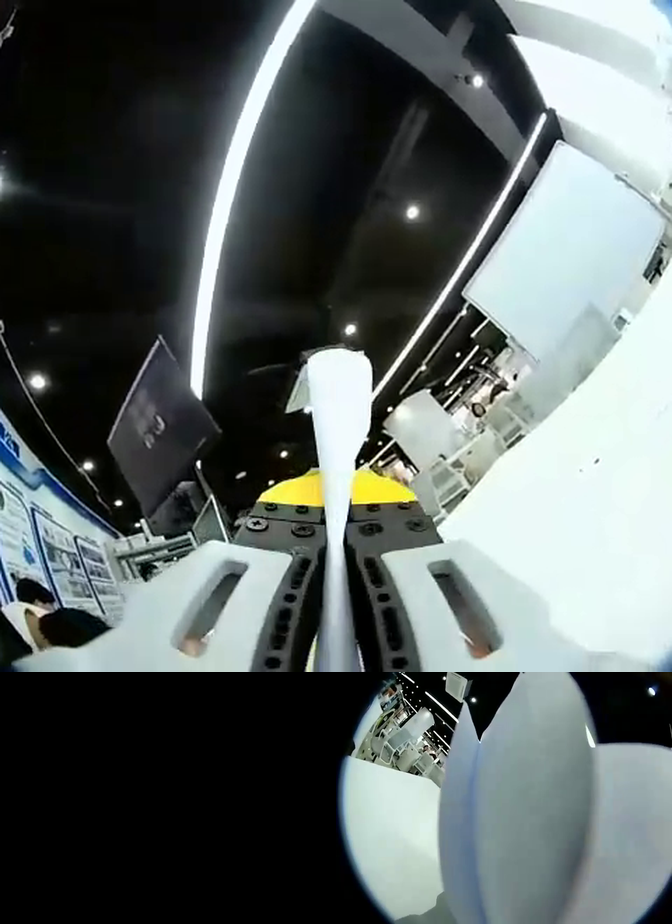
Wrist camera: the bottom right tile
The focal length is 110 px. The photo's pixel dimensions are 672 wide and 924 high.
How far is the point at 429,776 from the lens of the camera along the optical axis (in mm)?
1608

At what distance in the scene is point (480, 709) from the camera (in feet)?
8.06
